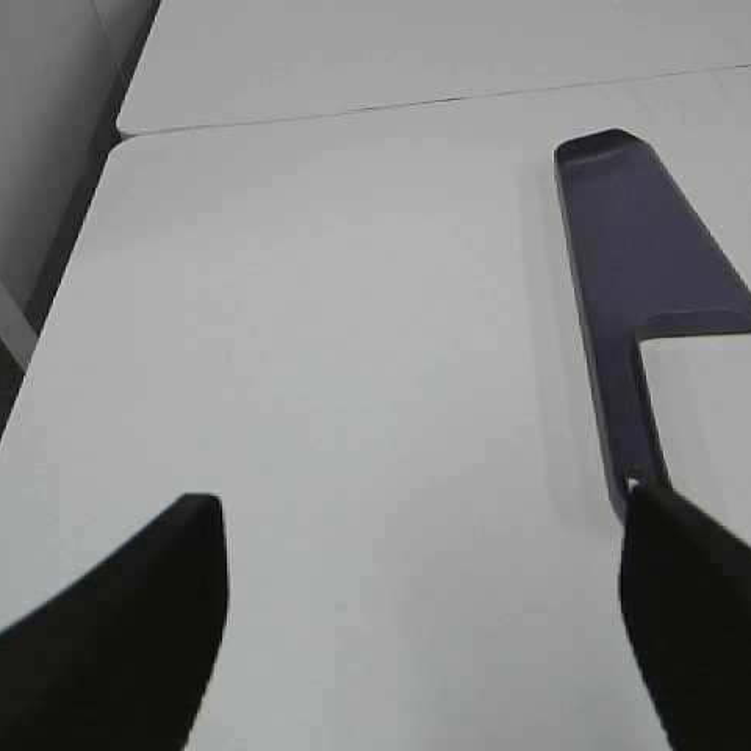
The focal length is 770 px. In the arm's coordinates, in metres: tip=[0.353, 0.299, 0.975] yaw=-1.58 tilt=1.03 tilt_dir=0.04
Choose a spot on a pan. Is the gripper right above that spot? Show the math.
Pan: pixel (648, 257)
Going straight down, the gripper lands: below the image
Offset right in the image: about 0.140 m
Offset up in the image: about 0.323 m
Image right, in the arm's axes = (cos(yaw), sin(yaw)) = (cos(-1.58), sin(-1.58)) = (-0.009, -1.000)
Image up, in the arm's axes = (-sin(yaw), cos(yaw)) = (1.000, -0.009)
Move = offset right * image right + offset up * image up = 0.140 * (-0.009, -1.000) + 0.323 * (1.000, -0.009) = (0.322, -0.143) m
New position = tip + move = (0.353, 0.299) + (0.322, -0.143) = (0.675, 0.156) m
Distance to move = sqrt(0.322^2 + (-0.143)^2) = 0.352 m
Lined up (within 0.02 m)? 0.352 >= 0.02, so no
